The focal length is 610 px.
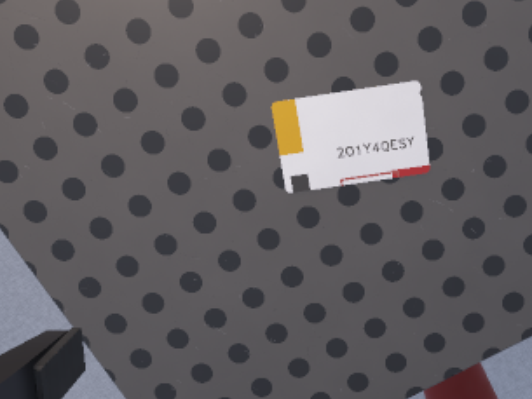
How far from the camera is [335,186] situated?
0.36 metres

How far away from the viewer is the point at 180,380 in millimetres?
401

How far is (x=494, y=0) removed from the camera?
32.7cm

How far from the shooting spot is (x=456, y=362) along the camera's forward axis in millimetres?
379

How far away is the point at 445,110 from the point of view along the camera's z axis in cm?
34.3

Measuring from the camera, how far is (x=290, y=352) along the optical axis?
0.39 m

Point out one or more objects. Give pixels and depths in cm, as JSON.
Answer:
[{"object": "card", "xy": [351, 137], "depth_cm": 35.2}]

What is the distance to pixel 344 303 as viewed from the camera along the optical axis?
14.85 inches

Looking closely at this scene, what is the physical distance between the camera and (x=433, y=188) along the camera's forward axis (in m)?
0.35
